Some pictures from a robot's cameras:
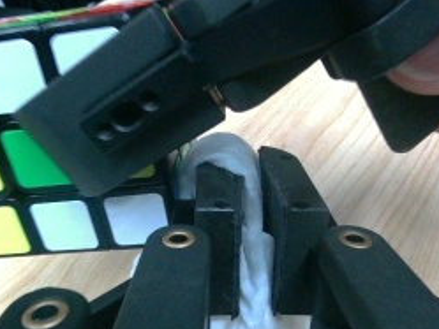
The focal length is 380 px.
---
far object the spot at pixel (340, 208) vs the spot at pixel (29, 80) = The spot at pixel (340, 208)
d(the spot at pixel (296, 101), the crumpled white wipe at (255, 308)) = 19.0 centimeters
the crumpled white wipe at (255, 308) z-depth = 9.3 centimeters
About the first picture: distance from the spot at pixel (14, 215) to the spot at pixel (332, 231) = 10.0 centimeters
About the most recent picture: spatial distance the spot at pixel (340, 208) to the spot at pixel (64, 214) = 13.0 centimeters
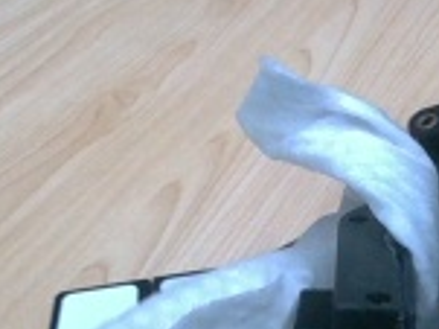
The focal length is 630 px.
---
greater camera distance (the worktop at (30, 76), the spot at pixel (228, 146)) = The worktop at (30, 76)
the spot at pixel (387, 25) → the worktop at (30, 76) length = 19.4 centimeters
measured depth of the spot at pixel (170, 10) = 39.0 centimeters
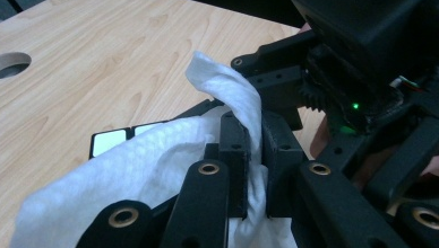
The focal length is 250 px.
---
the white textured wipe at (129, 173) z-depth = 9.4 centimeters
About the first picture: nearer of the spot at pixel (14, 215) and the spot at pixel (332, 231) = The spot at pixel (332, 231)
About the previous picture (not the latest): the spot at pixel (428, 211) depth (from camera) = 9.3 centimeters
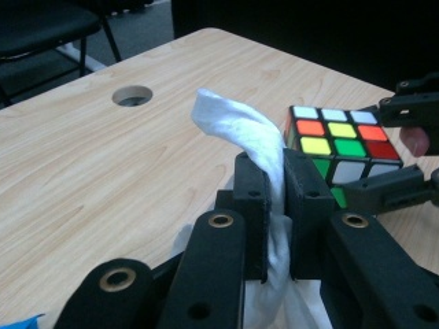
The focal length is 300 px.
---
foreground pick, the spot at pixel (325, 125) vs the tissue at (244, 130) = The tissue at (244, 130)
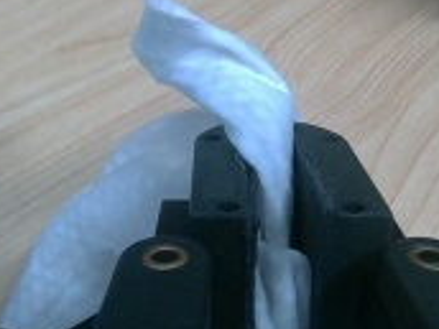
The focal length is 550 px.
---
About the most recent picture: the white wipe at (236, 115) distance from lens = 9.7 centimeters
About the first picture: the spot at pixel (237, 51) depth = 6.4 centimeters
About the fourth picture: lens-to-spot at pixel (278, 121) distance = 34.9 centimeters
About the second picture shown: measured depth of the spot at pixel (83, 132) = 31.7 centimeters
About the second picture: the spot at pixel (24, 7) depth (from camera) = 40.6 centimeters
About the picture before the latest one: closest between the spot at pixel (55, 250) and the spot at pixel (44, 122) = The spot at pixel (55, 250)
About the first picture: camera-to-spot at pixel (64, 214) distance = 12.2 centimeters
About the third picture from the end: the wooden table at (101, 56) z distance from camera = 30.8 centimeters
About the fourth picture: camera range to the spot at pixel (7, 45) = 86.0 centimeters
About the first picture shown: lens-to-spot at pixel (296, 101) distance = 26.0 centimeters
